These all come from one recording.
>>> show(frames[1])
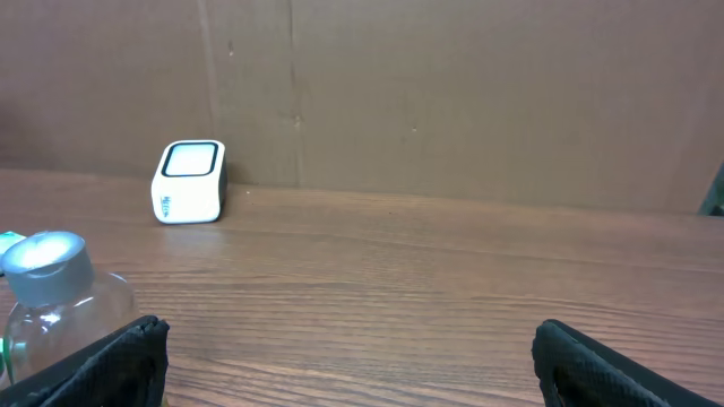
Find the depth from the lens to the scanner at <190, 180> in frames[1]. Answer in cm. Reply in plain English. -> It's roughly 50 cm from the lens.
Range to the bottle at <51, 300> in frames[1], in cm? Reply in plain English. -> Maybe 17 cm.
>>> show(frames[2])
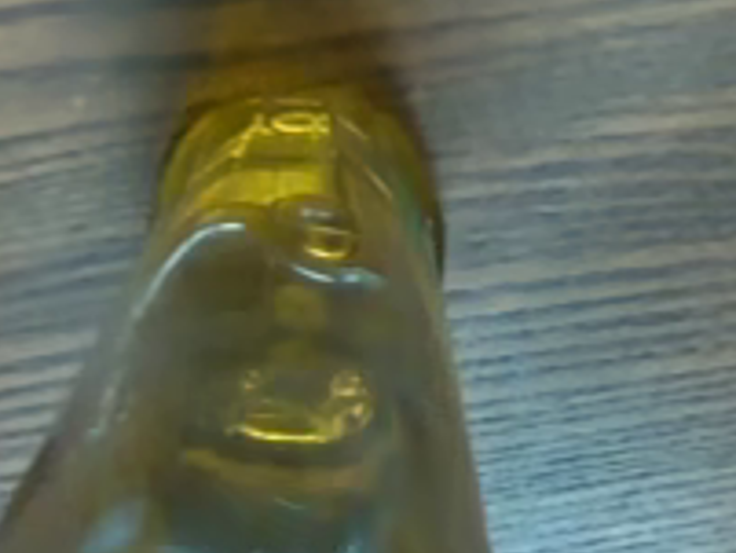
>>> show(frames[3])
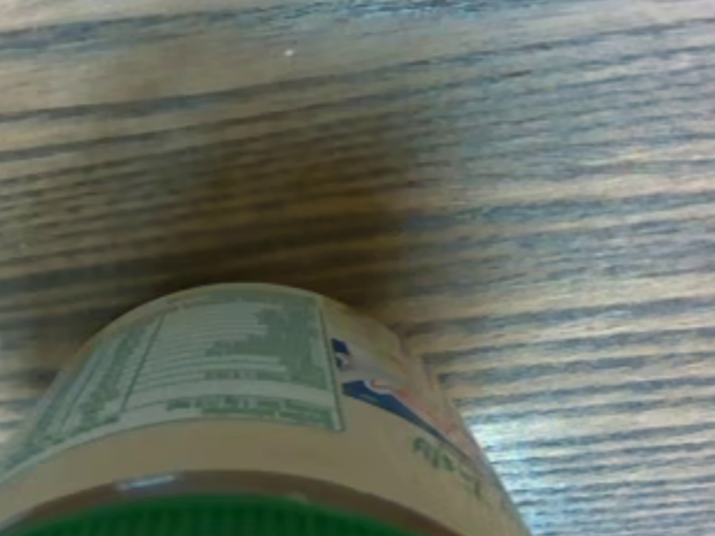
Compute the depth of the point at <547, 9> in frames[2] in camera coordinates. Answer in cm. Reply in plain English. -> Approximately 18 cm.
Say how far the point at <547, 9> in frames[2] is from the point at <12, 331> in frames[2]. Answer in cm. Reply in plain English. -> That's roughly 10 cm.
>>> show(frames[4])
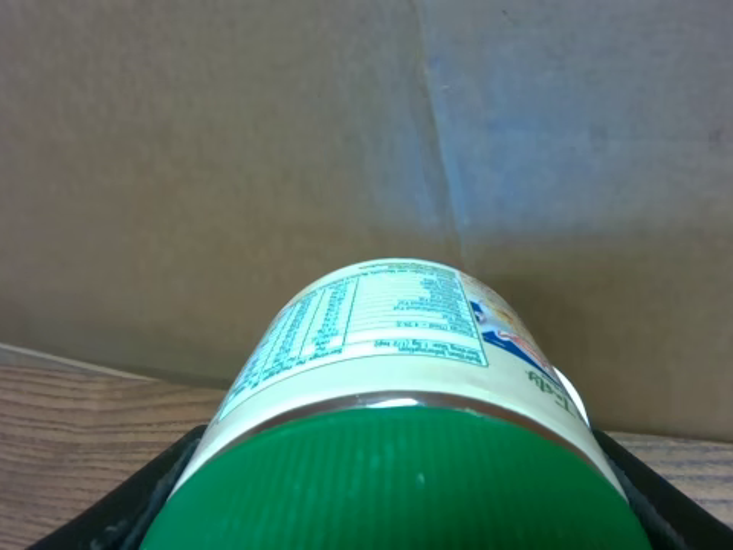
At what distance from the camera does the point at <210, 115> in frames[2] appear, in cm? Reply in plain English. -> Depth: 18 cm.
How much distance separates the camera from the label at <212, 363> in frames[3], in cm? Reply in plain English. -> Around 8 cm.
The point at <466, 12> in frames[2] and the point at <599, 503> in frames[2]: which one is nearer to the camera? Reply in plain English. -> Going with the point at <466, 12> in frames[2].
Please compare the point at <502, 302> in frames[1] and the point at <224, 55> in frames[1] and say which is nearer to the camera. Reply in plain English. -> The point at <502, 302> in frames[1] is in front.
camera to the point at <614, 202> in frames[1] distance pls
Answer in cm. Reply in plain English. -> The camera is 59 cm from the point at <614, 202> in frames[1].
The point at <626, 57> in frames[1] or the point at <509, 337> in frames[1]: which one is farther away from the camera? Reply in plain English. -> The point at <626, 57> in frames[1] is the farther one.
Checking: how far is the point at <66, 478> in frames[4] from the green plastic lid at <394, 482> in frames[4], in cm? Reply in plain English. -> Straight line: 28 cm.
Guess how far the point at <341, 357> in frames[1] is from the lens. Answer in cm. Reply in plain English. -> It's about 31 cm away.
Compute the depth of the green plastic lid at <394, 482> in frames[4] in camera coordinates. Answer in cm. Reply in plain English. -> I'd estimate 6 cm.
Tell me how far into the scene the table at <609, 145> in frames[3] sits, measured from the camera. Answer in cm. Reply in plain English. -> The depth is 11 cm.
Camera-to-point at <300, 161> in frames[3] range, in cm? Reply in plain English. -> About 11 cm from the camera.
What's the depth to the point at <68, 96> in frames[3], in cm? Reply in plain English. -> Approximately 10 cm.
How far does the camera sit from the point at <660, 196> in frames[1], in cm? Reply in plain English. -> I'd say 58 cm.
